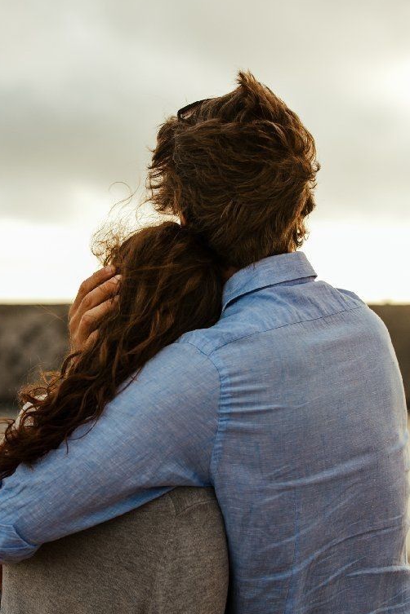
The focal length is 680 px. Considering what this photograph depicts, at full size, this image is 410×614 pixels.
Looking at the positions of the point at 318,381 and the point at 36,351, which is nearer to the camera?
the point at 318,381

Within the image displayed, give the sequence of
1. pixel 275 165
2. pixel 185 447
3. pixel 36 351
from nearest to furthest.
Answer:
pixel 185 447, pixel 275 165, pixel 36 351

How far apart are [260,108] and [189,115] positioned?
133mm

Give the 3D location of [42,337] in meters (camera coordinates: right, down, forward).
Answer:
(-1.57, 0.30, 6.53)

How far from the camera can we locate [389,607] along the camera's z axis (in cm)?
112

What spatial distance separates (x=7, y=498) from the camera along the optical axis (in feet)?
3.27

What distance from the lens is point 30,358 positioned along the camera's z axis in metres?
6.20

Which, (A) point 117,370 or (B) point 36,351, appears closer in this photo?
(A) point 117,370

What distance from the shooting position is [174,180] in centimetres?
118

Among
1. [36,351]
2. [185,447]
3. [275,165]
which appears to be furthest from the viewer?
[36,351]

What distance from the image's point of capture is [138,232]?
1.17 m

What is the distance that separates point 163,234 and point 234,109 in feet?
0.77

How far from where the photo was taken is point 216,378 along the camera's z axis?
94cm

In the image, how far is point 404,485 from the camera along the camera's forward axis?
3.74 feet

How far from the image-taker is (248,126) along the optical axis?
1.09 meters

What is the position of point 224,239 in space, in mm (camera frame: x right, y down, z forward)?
(32, -114, 1142)

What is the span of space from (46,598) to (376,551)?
1.76 ft

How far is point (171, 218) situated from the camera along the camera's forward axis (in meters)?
1.21

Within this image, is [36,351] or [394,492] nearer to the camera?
[394,492]

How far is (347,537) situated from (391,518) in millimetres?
97

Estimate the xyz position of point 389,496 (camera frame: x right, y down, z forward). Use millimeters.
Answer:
(297, 307, 1094)

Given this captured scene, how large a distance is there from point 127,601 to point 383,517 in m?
0.43

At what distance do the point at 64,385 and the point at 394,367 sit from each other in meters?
0.55
